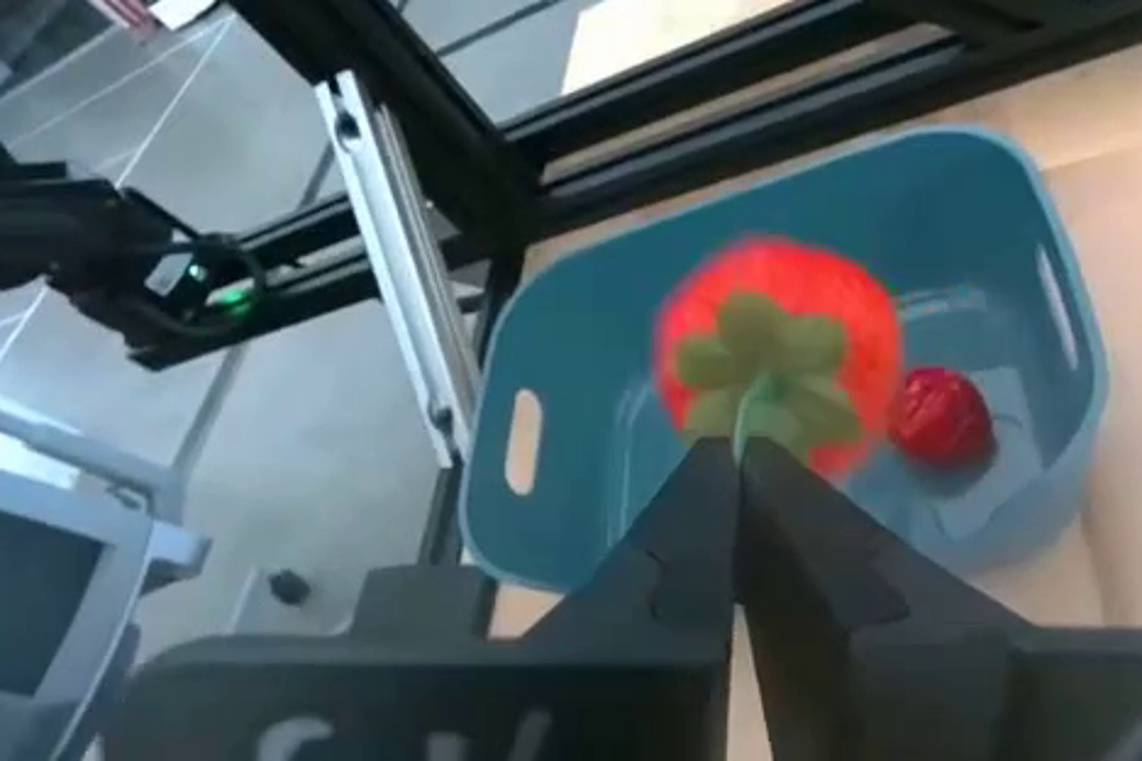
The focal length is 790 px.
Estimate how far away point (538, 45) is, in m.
2.44
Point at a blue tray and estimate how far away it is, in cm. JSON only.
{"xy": [923, 203], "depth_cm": 22.0}
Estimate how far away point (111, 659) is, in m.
0.88
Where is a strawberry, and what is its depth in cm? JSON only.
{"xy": [940, 415], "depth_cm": 20.5}
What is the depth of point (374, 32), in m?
0.28
